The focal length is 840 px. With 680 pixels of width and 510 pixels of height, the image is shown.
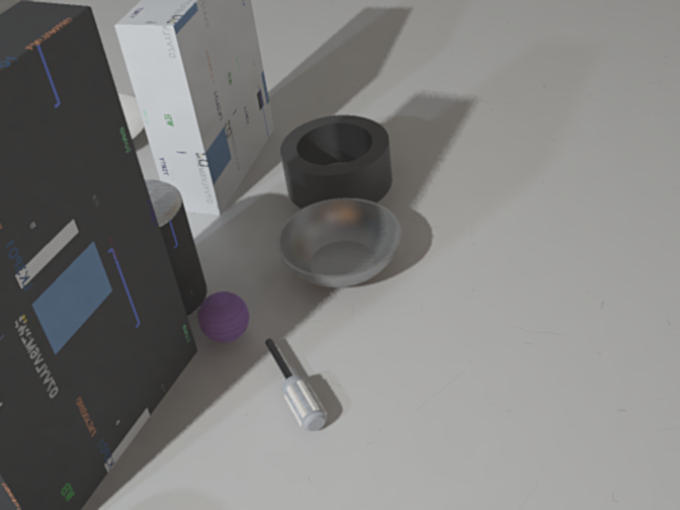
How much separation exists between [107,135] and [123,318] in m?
0.14

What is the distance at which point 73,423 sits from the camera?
569 millimetres

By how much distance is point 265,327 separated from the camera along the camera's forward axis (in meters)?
0.72

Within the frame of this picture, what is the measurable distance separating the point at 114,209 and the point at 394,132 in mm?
435

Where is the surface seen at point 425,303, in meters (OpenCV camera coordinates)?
(0.073, 0.041, 0.721)

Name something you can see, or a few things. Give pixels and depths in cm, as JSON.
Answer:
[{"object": "ball", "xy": [224, 317], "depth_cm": 68.2}, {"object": "screwdriver", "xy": [300, 395], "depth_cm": 63.1}, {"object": "bowl", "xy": [339, 241], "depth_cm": 79.0}, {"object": "box", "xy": [198, 93], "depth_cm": 77.5}]

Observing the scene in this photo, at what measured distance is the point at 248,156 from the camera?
900mm

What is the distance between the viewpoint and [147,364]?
25.13 inches

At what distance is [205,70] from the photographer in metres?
0.78

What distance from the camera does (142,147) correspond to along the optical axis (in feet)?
3.17

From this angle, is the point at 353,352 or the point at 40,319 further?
the point at 353,352

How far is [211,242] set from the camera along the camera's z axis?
32.15 inches

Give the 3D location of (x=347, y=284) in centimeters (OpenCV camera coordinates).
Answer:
(0.6, 2.5, 72.1)

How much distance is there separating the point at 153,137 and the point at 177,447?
0.32m

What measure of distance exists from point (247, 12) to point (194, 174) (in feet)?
0.59

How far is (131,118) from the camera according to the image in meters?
1.00
